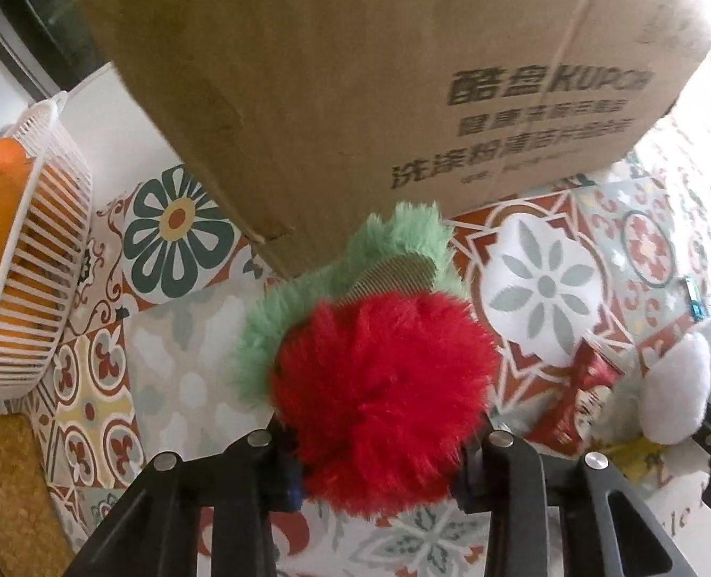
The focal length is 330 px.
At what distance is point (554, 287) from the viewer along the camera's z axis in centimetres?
14.5

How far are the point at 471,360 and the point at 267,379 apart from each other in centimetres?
5.6

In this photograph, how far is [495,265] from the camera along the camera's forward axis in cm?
15.0

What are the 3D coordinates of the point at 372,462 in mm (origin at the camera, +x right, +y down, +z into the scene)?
(3, 39, 66)

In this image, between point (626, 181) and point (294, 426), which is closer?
point (294, 426)

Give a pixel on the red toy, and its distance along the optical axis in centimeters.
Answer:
(383,402), 7.1 centimeters

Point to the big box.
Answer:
(383, 67)

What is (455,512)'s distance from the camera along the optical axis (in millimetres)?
120

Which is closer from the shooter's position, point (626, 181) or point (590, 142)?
point (590, 142)

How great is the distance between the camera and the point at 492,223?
15.6cm

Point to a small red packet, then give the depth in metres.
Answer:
[586,392], 0.113 metres

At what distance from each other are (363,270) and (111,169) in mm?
248

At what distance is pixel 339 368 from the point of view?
0.249 feet

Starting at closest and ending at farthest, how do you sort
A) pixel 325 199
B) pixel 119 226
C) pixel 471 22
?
pixel 471 22 → pixel 325 199 → pixel 119 226

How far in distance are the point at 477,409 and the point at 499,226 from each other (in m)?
0.112

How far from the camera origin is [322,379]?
0.251ft

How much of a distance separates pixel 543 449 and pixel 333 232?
130mm

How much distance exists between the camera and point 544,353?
0.137 metres

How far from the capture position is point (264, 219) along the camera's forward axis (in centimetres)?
9.6

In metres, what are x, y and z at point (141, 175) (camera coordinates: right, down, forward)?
(-0.156, -0.081, 0.190)
